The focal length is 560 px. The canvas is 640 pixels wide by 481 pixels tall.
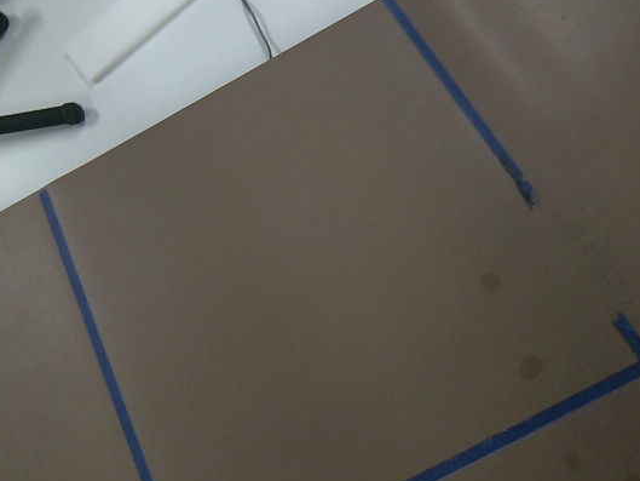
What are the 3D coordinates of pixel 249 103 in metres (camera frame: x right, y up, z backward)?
(-0.069, 0.134, -0.545)

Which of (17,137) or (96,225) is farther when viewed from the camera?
(17,137)

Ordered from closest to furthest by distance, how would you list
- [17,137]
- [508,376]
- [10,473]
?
[508,376] → [10,473] → [17,137]

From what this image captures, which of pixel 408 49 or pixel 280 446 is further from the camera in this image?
pixel 408 49

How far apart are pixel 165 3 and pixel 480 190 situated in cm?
48.5

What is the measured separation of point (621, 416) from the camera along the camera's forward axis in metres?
0.428

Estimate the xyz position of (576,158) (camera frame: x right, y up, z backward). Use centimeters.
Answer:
(21.6, 7.0, -48.1)

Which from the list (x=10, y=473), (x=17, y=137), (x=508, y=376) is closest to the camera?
(x=508, y=376)

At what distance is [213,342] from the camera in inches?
19.47

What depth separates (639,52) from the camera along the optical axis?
49.4 cm

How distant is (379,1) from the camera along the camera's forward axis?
0.549 meters

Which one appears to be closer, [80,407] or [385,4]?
[80,407]

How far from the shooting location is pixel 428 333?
466 millimetres

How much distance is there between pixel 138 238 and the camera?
0.531 metres

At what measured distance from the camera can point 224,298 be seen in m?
0.503

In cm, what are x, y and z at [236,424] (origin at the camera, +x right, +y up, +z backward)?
(-7.0, -15.5, -47.4)

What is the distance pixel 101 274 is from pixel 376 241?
10.31 inches

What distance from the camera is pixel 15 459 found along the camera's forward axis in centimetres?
50.0

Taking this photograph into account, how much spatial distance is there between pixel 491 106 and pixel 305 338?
0.863 feet

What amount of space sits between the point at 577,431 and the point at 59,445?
431 millimetres

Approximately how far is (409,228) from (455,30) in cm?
19.6

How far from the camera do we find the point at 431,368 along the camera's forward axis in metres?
0.459

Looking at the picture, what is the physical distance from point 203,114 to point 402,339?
28.8 centimetres
